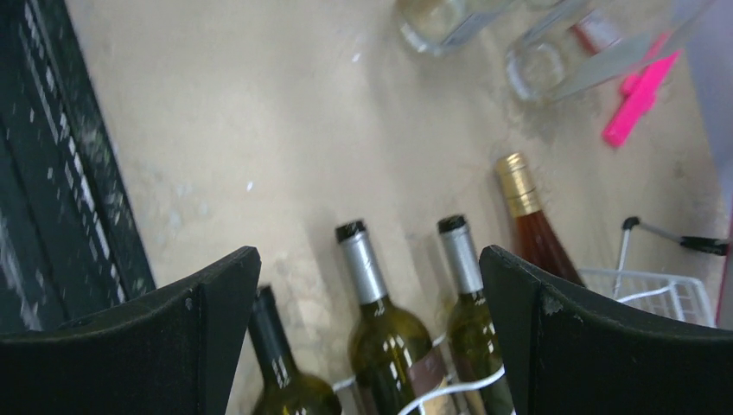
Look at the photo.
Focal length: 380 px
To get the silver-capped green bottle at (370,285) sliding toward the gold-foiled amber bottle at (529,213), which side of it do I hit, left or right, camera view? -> Left
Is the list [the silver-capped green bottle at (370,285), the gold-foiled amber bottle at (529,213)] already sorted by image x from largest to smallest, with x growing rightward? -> No
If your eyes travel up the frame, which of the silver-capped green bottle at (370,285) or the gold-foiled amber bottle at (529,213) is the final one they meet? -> The gold-foiled amber bottle
